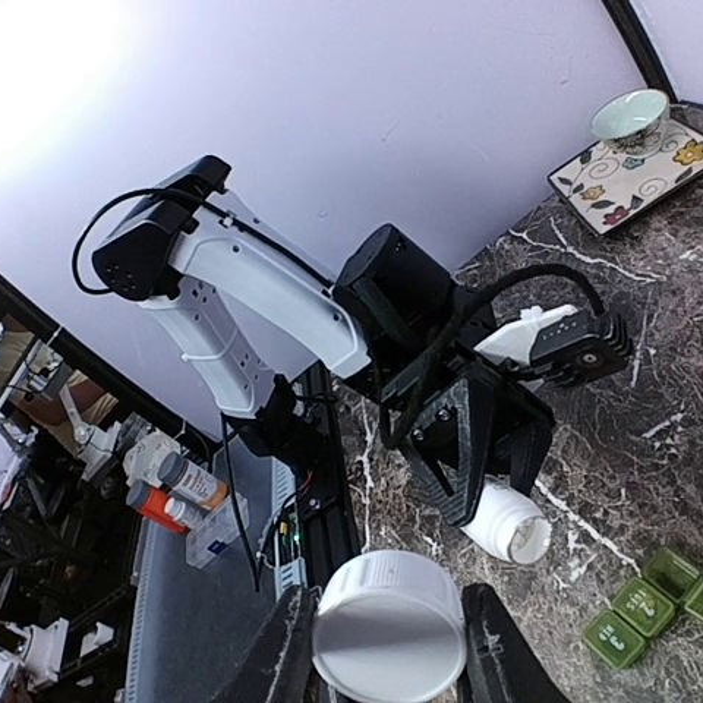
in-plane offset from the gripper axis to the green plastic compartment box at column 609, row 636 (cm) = right: 14.7, then down: 20.0
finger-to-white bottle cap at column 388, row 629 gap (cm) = 1.7
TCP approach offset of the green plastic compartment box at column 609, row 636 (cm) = 10.4
